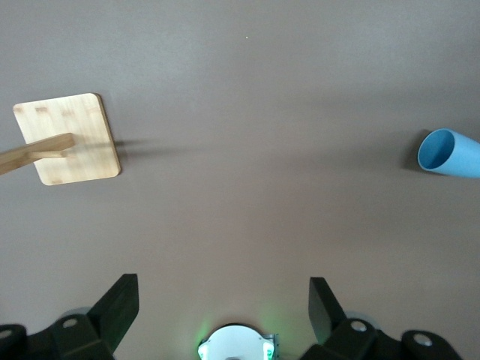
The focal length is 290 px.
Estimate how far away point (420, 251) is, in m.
0.64
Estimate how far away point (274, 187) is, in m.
0.59
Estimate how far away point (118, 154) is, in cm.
56.6
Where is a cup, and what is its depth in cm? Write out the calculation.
Position in the image: (449, 154)
Edge pixels: (447, 175), (453, 130)
Apparent span = √((453 - 447)² + (175 - 130)²) = 45 px
Physical span ≈ 8.1 cm
Depth = focal length × physical span / apparent span = 290 × 8.1 / 45 = 52.2 cm
